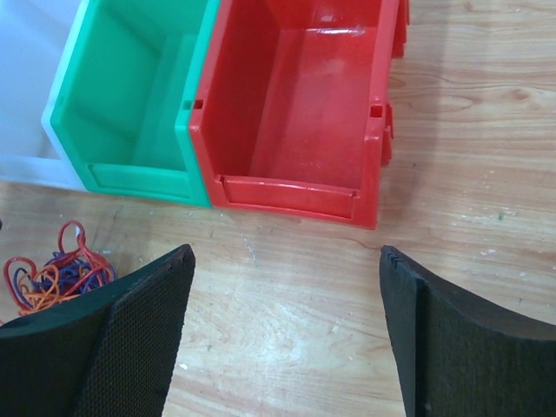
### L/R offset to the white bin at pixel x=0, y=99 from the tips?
Roughly 27.2 centimetres to the left.

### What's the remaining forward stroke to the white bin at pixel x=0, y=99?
That'd be 21.2 centimetres.

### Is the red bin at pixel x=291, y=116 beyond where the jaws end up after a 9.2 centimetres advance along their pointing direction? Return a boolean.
True

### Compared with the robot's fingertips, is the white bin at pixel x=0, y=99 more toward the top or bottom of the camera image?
The white bin at pixel x=0, y=99 is nearer the top of the camera image than the robot's fingertips.

